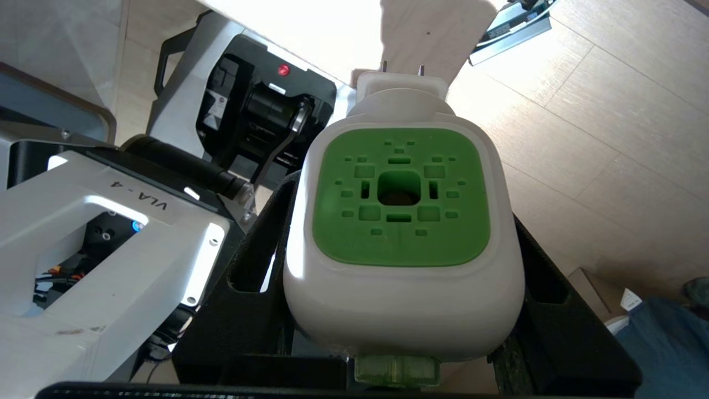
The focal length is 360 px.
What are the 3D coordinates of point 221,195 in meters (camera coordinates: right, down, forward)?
(-0.166, -0.006, 0.436)

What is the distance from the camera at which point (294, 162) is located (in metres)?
1.021

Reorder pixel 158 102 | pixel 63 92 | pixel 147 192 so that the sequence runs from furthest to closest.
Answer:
pixel 63 92 > pixel 158 102 > pixel 147 192

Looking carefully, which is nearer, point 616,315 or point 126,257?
point 126,257

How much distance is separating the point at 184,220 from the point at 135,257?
0.074 m

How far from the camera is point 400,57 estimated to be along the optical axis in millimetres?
322

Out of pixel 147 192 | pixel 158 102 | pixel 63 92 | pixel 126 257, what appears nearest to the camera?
pixel 126 257

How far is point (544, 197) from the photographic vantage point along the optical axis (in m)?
1.185

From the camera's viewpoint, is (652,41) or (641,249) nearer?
(652,41)

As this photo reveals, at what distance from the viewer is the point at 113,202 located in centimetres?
35.1

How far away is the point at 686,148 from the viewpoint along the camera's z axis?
3.431 ft

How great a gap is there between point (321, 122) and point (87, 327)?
0.761 m

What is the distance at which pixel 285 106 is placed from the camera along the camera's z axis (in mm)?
901

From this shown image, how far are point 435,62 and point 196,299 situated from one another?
382 mm

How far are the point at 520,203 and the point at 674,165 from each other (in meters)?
0.447

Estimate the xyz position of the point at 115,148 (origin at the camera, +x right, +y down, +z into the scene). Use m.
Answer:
(-0.286, -0.063, 0.421)

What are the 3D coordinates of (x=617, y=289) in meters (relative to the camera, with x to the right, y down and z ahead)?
(0.955, 0.324, 1.297)

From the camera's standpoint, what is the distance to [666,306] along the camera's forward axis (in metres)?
0.954

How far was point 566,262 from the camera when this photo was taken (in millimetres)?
1314

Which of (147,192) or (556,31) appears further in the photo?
(556,31)

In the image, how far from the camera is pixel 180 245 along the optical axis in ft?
1.139

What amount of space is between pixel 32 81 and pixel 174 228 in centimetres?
119.0

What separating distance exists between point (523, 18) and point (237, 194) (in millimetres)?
833
